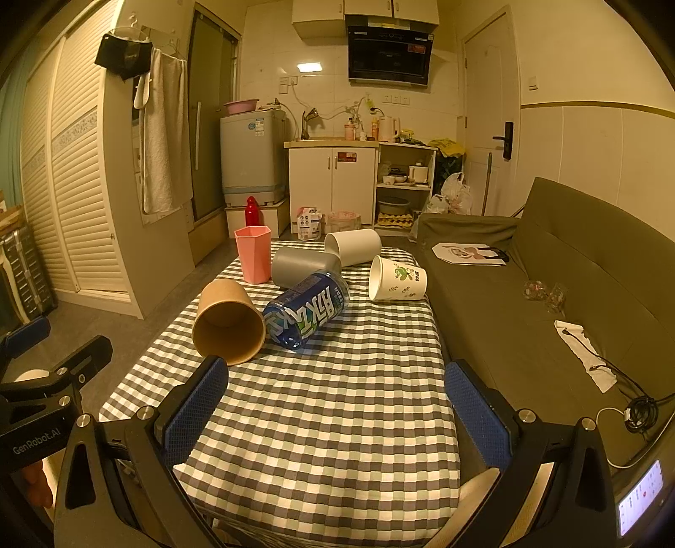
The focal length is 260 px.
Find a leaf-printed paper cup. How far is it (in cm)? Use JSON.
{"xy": [398, 279], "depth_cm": 38.4}
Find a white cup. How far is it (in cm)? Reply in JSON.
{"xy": [355, 247], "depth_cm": 50.0}
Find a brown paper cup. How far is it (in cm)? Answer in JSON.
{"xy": [228, 323], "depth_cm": 34.3}
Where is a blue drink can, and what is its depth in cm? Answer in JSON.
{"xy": [308, 312], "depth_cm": 30.1}
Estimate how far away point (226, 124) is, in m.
1.65
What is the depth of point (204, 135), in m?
1.55
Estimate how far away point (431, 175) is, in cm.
198.6
